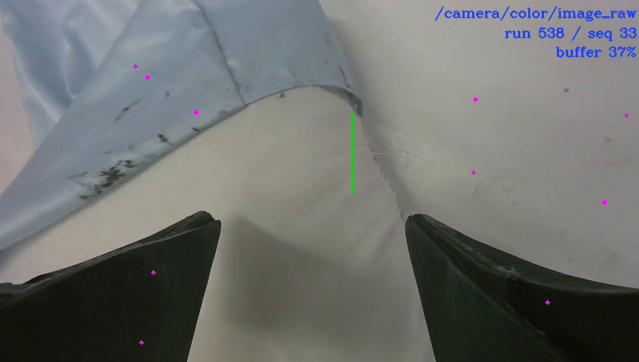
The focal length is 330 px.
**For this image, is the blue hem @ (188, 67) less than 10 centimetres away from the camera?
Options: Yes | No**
No

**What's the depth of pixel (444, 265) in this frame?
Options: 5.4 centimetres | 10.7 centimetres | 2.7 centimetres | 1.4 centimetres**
10.7 centimetres

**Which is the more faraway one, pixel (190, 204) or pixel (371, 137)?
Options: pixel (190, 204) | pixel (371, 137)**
pixel (371, 137)

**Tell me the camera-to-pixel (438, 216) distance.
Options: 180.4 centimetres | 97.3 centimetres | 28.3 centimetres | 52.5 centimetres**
28.3 centimetres

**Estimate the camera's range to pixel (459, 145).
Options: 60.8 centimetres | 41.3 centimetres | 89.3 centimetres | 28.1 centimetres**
28.1 centimetres

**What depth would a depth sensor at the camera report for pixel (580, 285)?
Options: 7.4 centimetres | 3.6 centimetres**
7.4 centimetres

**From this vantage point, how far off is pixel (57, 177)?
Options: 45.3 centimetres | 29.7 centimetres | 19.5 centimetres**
19.5 centimetres

